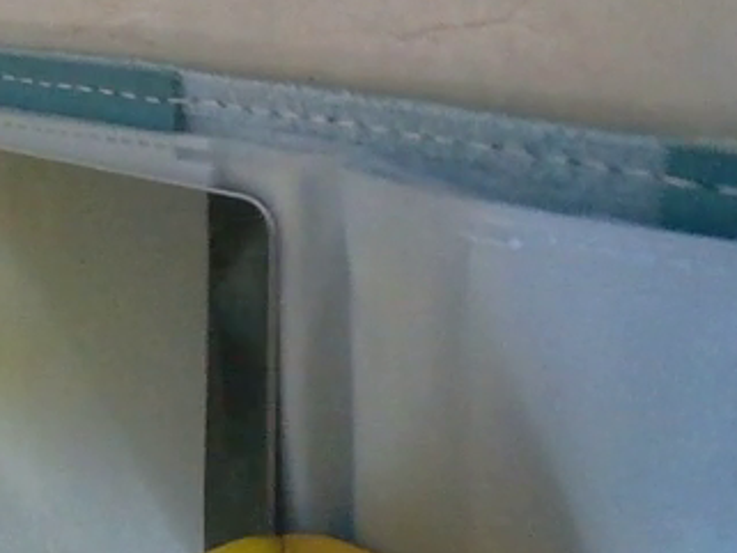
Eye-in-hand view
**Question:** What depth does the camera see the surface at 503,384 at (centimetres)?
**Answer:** That's 7.8 centimetres.

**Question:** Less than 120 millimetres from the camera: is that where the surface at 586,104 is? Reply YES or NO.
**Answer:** YES

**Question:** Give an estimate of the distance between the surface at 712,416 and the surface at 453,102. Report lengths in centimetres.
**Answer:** roughly 3.1 centimetres

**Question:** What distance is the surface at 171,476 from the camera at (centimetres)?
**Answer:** Looks like 10.1 centimetres.

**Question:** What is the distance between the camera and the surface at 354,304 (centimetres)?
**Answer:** The depth is 8.3 centimetres.

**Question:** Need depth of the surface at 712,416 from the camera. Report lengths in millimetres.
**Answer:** That's 71 millimetres.

